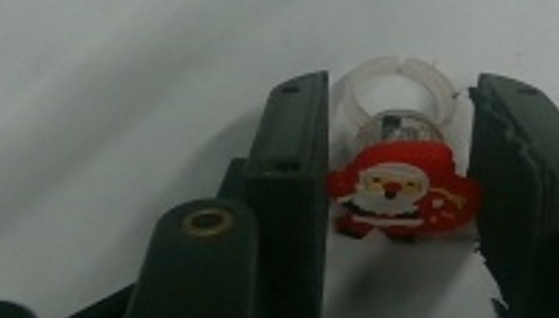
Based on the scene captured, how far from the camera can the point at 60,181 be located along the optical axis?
0.376 ft

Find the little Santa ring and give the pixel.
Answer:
(397,187)

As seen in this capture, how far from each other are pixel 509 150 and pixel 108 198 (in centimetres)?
7.0

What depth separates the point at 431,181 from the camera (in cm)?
8.1

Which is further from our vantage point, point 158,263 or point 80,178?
point 80,178

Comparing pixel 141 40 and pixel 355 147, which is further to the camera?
pixel 141 40

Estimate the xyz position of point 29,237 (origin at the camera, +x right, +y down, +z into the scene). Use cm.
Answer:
(-4.3, 1.3, 11.2)

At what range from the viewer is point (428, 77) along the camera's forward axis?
116 mm

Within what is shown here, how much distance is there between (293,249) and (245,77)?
5.1cm

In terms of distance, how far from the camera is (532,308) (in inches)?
2.98

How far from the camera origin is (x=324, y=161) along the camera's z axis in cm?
8.5

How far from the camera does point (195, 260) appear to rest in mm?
65

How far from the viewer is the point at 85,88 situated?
0.119 meters

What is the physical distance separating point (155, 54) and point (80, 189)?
29 mm

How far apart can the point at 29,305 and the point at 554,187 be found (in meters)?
0.086

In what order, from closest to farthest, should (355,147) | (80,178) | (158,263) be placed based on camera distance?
(158,263)
(355,147)
(80,178)

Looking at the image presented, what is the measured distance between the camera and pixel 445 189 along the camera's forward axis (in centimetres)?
8.3

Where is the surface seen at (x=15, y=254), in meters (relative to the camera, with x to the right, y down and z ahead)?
(-0.045, 0.016, 0.111)
